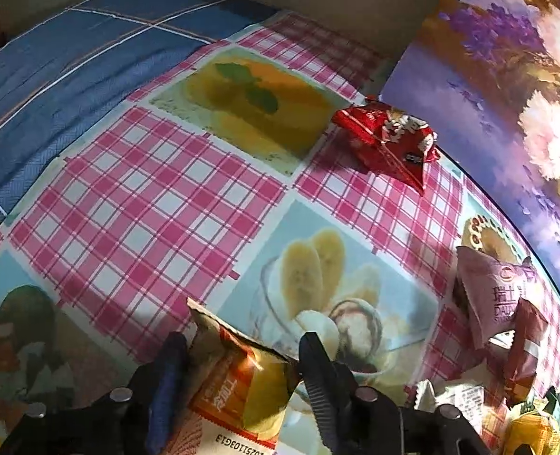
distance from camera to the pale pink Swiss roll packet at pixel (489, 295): 14.8 centimetres
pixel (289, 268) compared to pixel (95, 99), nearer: pixel (289, 268)
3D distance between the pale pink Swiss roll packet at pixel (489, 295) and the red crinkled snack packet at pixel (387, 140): 11.7 centimetres
